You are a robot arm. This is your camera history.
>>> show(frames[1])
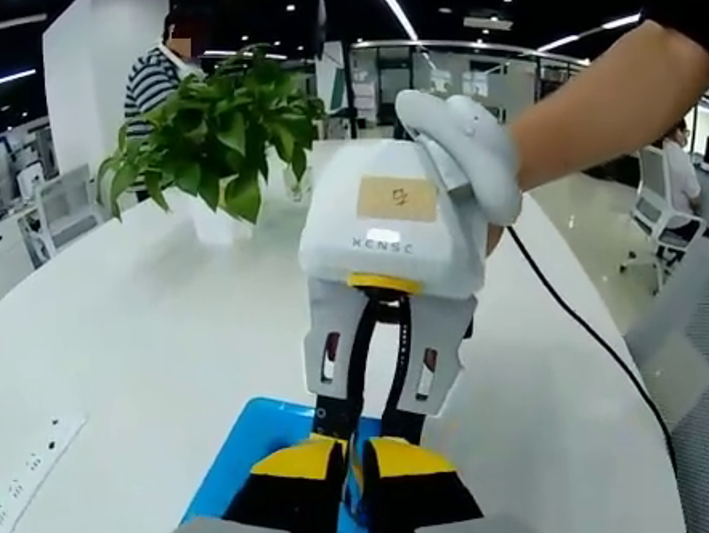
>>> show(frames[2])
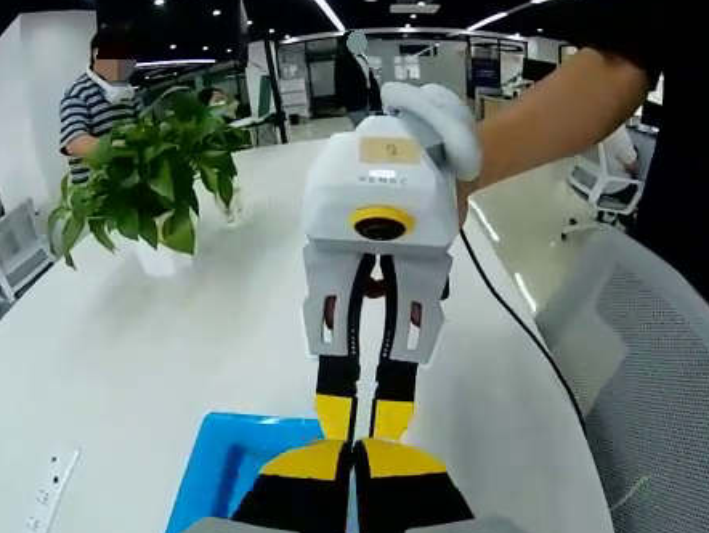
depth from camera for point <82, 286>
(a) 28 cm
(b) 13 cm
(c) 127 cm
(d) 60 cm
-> d
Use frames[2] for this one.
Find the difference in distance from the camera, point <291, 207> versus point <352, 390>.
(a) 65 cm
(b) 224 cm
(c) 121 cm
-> a
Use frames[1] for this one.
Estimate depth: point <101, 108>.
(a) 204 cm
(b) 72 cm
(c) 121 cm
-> a
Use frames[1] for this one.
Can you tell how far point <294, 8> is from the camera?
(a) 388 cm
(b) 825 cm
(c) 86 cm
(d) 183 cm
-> a
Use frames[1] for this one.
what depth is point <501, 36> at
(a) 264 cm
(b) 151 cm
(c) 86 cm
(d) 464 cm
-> d
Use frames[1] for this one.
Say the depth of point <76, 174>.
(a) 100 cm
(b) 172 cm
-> b
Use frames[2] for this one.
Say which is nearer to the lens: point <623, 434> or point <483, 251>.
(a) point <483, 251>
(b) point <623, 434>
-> b
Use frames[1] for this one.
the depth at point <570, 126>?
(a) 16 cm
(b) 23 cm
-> a
